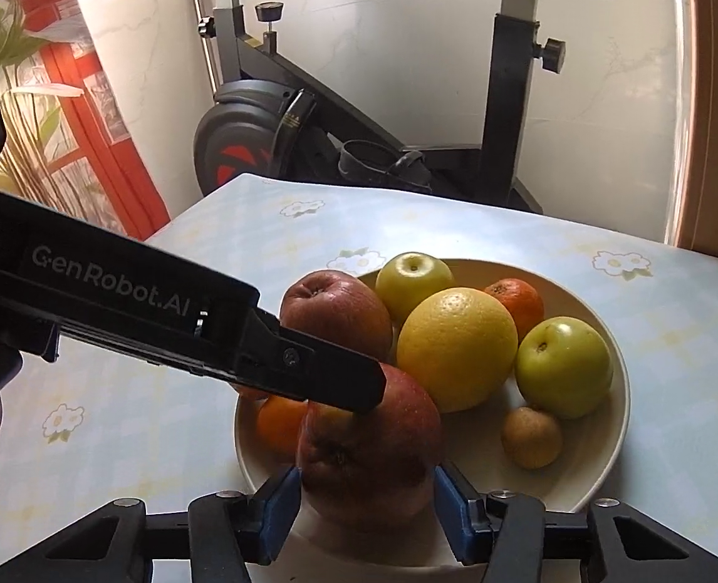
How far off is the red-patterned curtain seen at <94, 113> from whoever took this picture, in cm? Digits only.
73.2
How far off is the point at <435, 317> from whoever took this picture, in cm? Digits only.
19.9
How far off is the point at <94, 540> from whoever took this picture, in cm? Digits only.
6.9
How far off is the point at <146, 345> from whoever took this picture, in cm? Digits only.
8.7
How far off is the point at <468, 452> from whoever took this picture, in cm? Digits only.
20.8
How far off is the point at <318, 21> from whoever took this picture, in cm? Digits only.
106.2
